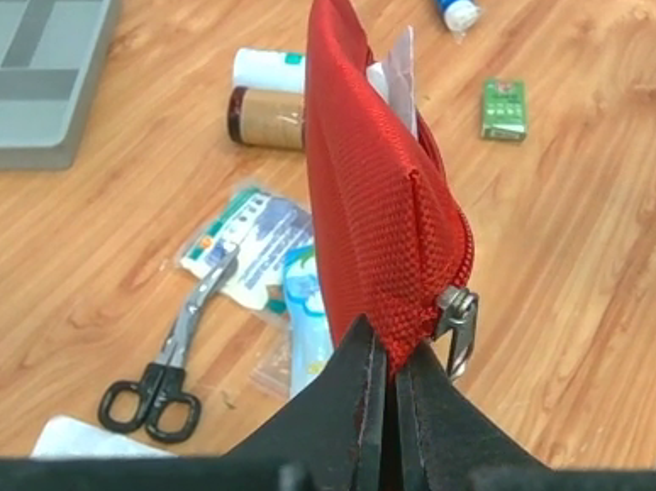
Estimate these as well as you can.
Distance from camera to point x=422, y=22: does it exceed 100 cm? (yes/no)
No

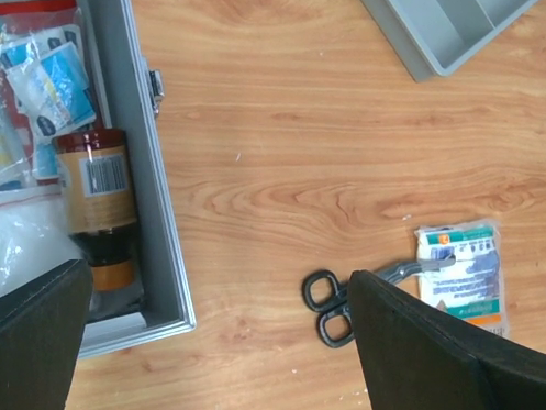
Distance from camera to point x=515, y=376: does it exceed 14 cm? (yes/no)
No

